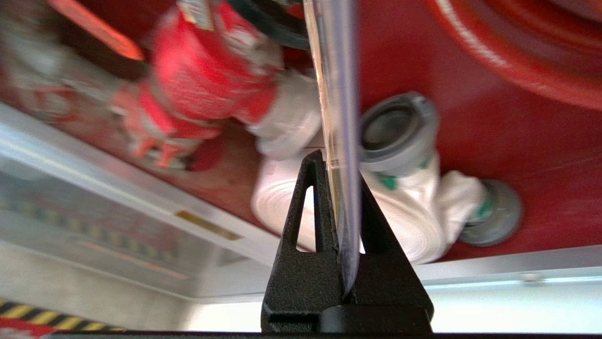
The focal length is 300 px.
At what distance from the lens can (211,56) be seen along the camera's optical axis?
0.232 metres

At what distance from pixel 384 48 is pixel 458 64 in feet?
0.270

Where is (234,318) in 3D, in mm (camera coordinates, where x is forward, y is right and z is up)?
(896, -200, -434)

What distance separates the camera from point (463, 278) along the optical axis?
40.4 centimetres

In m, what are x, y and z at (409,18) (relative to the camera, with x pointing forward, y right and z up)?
(0.294, 0.103, 0.146)

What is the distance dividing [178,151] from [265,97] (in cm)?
15.1

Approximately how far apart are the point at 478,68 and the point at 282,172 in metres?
0.243

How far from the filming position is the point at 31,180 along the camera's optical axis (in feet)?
1.229

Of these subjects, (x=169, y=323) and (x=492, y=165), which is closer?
(x=492, y=165)

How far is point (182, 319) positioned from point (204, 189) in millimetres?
957

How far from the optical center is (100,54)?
14.01 inches

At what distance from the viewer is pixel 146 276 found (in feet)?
2.668

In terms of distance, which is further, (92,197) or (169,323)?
(169,323)

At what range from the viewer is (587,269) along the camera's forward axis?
312mm

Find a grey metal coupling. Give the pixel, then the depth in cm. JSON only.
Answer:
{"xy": [395, 129], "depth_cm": 34.1}

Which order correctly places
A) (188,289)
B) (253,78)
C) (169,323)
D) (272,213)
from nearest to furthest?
(253,78) < (272,213) < (188,289) < (169,323)

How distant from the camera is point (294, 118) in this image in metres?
0.288

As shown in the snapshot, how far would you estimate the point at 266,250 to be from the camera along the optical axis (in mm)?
448
